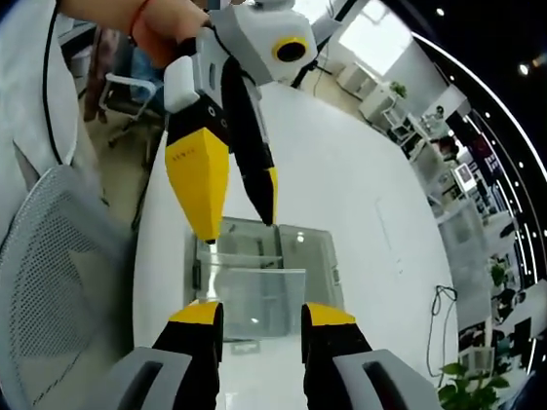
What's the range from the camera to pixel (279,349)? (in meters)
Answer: 0.245 meters
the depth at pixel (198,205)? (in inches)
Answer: 3.2 inches
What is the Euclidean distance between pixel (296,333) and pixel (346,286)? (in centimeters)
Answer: 16.7 centimeters
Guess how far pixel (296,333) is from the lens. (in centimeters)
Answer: 23.2 centimeters
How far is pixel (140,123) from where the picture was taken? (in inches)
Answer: 42.2 inches
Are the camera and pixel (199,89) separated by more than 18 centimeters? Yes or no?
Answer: no
